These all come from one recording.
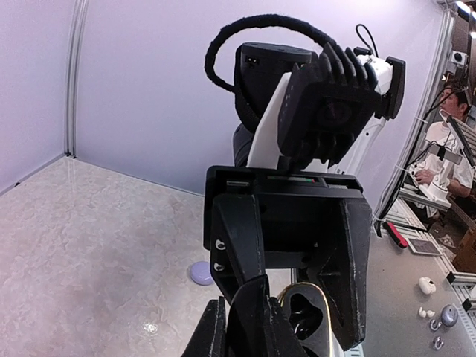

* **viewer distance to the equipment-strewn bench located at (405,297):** 47.8 cm
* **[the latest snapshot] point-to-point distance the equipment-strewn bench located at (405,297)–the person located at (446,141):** 47.3 cm
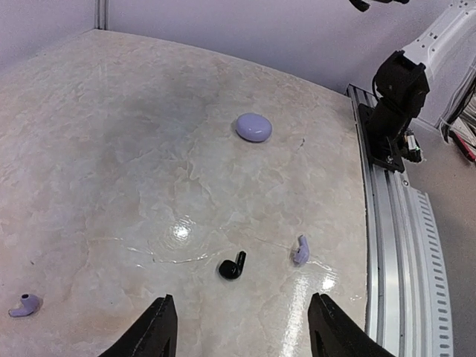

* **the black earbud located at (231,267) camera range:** 21.3 cm
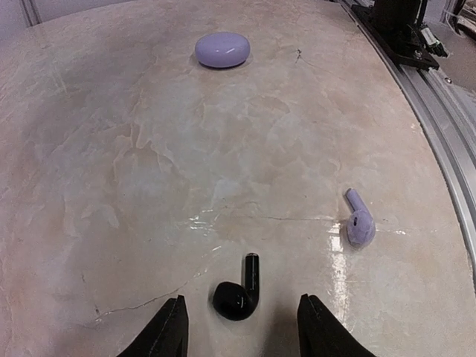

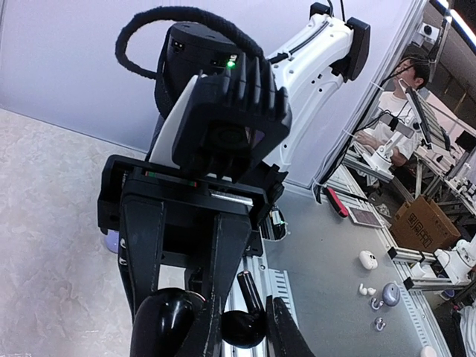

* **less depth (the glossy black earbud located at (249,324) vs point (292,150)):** The glossy black earbud located at (249,324)
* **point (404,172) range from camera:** 347.5 cm
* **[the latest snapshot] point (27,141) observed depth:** 44.2 cm
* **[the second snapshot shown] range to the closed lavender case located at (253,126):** 33.7 cm
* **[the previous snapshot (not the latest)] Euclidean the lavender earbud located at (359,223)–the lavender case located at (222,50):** 17.4 cm
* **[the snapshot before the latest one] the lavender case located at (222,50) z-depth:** 20.5 cm
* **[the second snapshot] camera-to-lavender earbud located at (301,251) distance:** 23.4 cm
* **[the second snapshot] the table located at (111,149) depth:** 28.4 cm
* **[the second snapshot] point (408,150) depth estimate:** 44.2 cm
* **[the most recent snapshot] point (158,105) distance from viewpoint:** 18.2 cm
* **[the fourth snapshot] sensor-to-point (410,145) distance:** 108.9 cm
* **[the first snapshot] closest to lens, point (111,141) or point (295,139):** Point (295,139)
